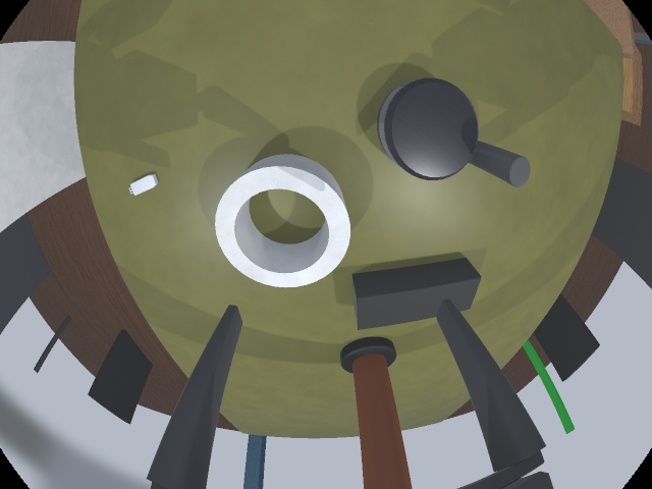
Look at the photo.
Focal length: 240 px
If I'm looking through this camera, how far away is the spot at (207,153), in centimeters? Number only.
19.1
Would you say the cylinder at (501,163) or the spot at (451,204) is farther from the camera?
spot at (451,204)
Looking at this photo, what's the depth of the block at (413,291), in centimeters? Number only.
23.3
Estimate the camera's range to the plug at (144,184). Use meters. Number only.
0.194
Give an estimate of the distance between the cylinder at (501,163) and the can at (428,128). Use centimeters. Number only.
6.2
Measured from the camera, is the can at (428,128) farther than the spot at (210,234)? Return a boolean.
false
